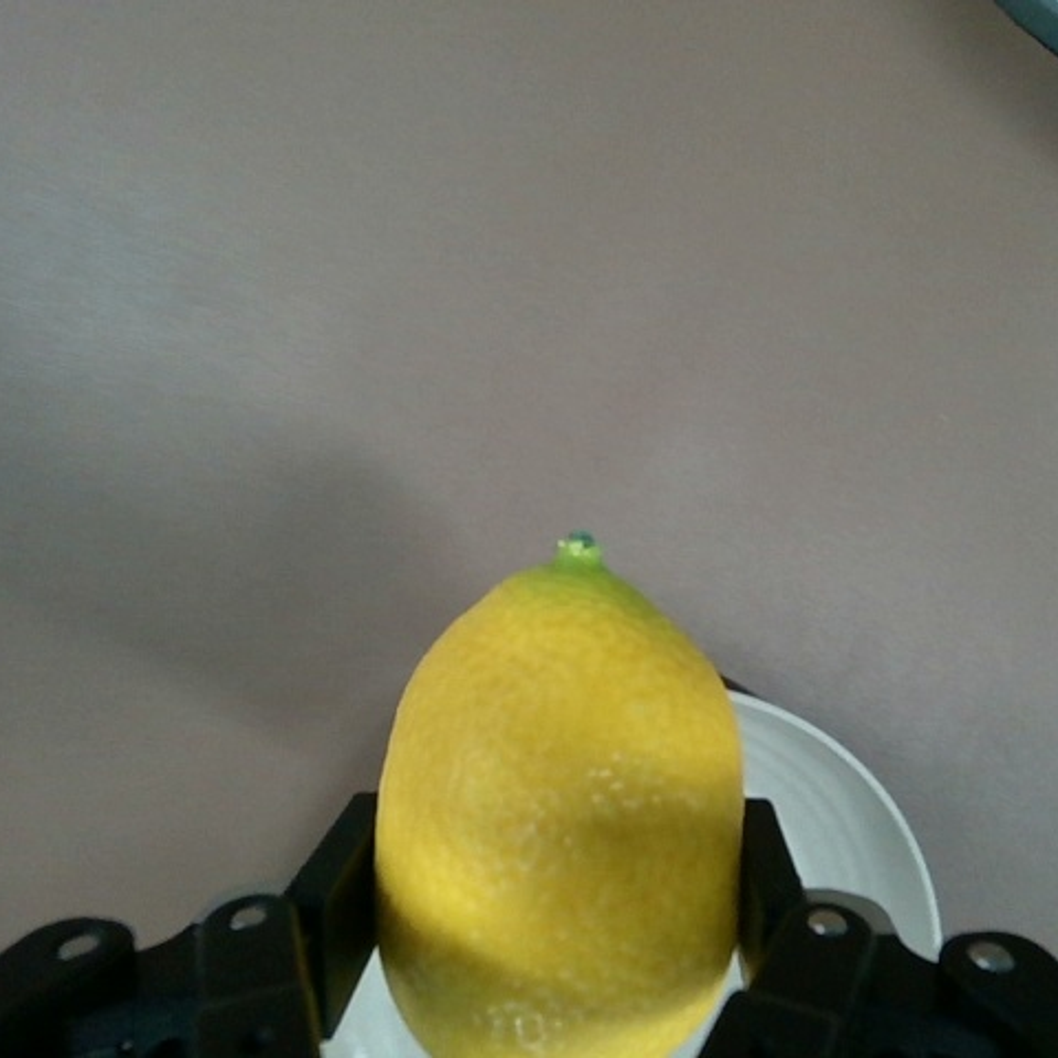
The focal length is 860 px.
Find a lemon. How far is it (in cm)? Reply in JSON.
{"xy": [556, 860], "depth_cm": 11.6}
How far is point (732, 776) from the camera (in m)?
0.134
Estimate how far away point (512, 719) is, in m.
0.124
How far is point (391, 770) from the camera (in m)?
0.134
